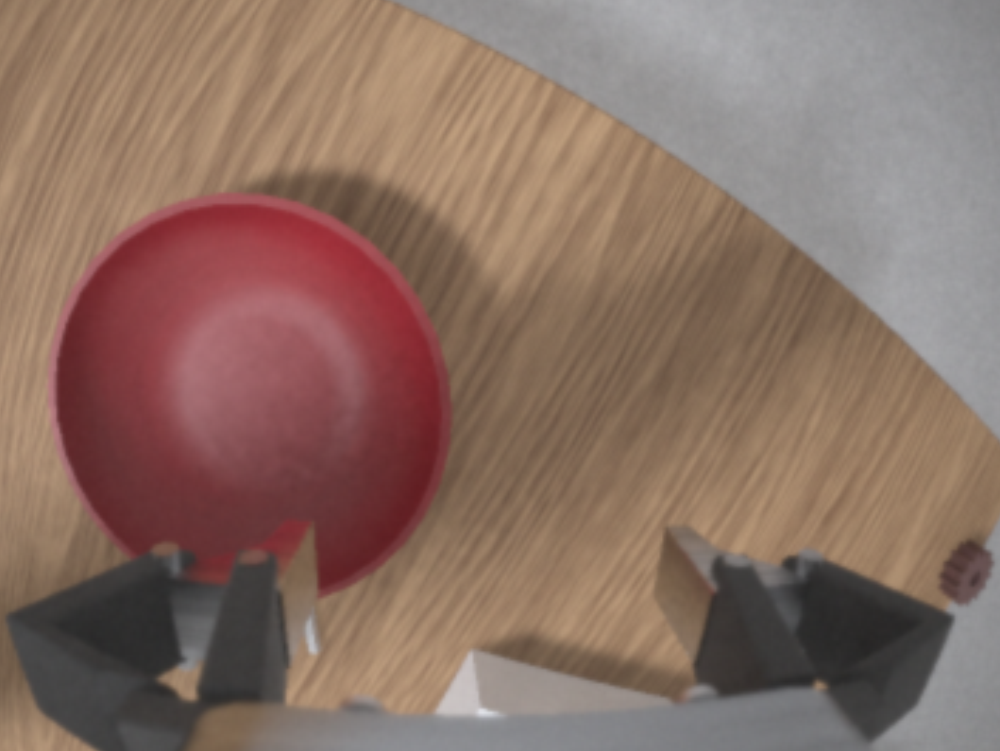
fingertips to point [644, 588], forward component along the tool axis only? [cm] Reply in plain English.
Measured along the approach axis, the fingertips are short of point [644, 588] by 10.7 cm.
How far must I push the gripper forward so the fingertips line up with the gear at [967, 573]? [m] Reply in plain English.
Only counting the approach direction, the gear at [967, 573] is forward of the fingertip plane by 0.101 m.
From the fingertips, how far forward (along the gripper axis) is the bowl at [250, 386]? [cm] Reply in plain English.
Looking down the gripper's axis, the fingertips are behind the bowl at [250, 386] by 9.6 cm.
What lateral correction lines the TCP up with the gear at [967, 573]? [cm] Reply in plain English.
Seen from the wrist camera, the gear at [967, 573] is offset from the fingertips by 26.8 cm right.
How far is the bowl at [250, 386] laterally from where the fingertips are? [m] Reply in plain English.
Measured left/right from the fingertips, the bowl at [250, 386] sits 0.075 m left.
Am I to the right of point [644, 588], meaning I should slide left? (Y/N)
N.
